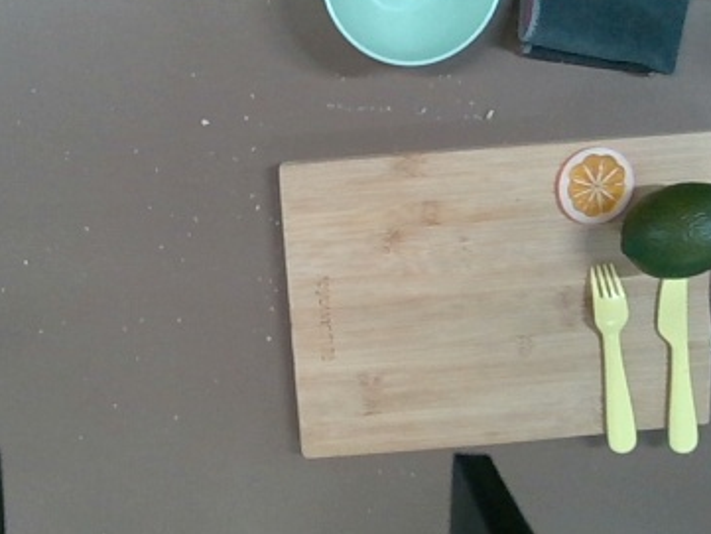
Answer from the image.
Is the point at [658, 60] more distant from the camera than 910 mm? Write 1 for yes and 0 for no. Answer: 0
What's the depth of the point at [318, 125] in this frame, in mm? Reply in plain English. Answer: The point at [318, 125] appears at a camera distance of 559 mm.
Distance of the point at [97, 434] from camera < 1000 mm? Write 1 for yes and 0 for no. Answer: 1
